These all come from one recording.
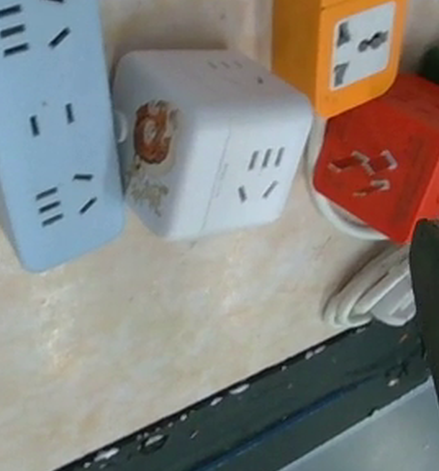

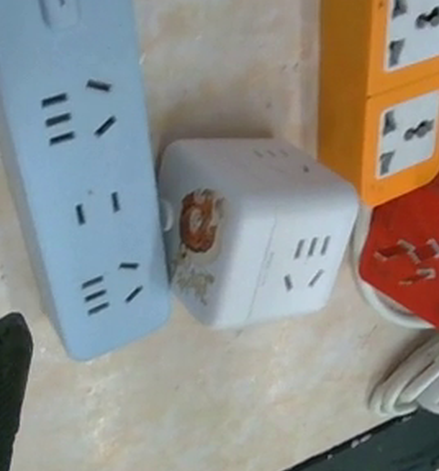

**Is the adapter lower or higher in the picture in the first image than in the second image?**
higher

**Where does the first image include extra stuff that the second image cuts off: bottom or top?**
bottom

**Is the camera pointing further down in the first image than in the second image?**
yes

